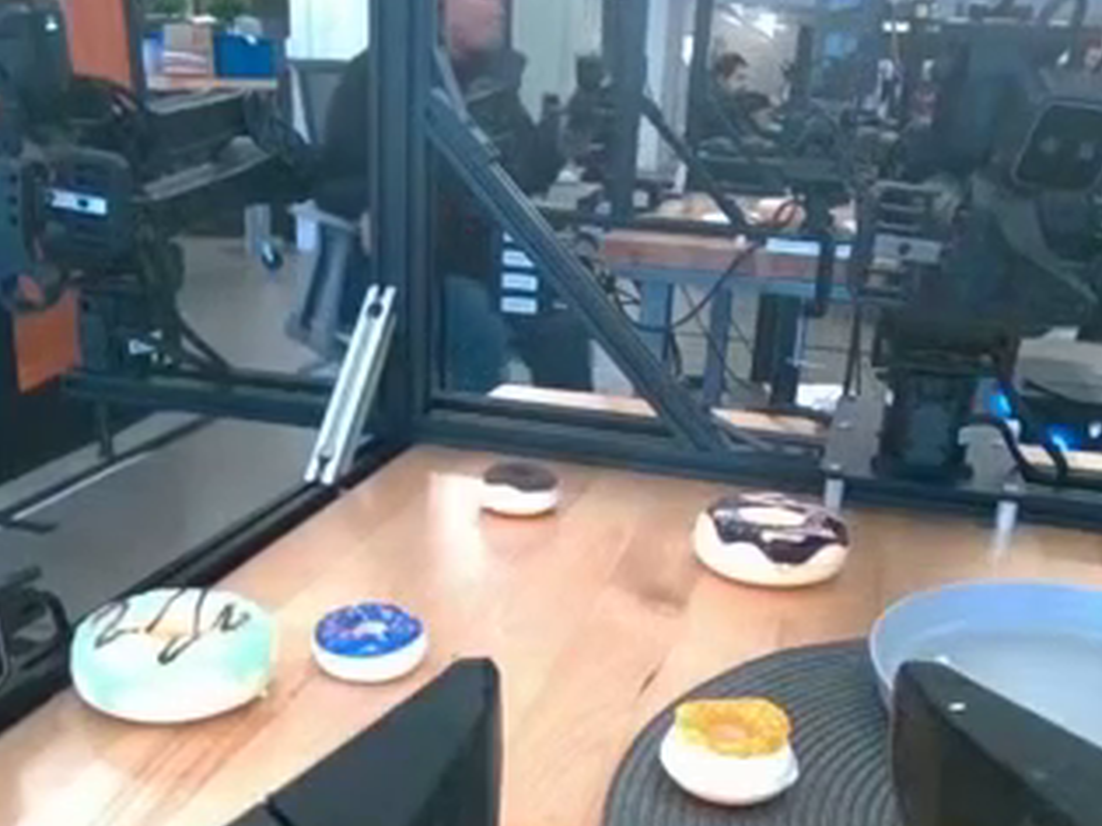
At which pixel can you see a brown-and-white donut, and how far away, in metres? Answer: 778,540, 0.613 m
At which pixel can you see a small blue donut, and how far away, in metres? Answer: 372,635, 0.500 m
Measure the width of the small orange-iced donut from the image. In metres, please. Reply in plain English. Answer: Something like 0.049 m.
